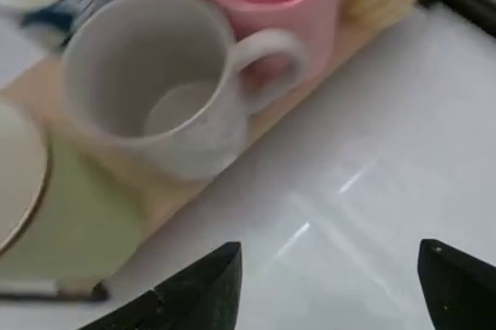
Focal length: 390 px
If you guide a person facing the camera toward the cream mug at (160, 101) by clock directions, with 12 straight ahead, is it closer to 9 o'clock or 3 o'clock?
3 o'clock

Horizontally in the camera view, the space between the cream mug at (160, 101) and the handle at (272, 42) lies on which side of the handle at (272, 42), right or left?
left

